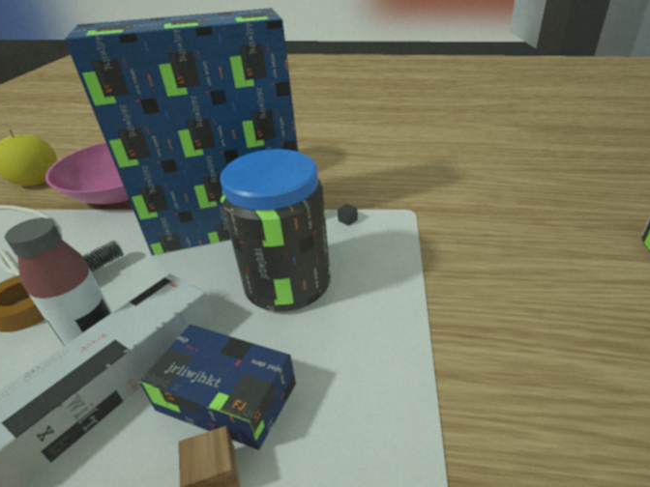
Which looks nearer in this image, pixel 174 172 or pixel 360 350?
pixel 360 350

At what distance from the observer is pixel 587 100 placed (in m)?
0.760

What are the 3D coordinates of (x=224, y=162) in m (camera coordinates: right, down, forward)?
(-0.097, -0.079, 0.439)

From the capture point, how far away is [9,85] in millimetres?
1004

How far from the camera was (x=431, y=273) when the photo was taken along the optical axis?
42.7 centimetres

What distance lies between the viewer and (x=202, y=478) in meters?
0.259

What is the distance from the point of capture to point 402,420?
307mm

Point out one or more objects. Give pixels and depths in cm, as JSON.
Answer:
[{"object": "jar", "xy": [278, 228], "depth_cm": 33.8}, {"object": "box", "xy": [74, 386], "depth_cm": 30.7}]

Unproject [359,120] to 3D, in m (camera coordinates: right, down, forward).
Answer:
(0.059, -0.209, 0.745)

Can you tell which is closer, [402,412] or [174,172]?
[402,412]

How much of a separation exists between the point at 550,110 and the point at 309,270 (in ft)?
1.949

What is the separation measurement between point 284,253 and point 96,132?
0.572 meters

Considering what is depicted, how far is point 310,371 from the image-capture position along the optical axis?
1.137 feet

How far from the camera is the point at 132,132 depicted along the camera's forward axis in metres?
0.402

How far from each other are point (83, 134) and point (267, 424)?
65.6 centimetres

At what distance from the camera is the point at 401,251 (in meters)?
0.455

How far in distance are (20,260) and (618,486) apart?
1.387 feet
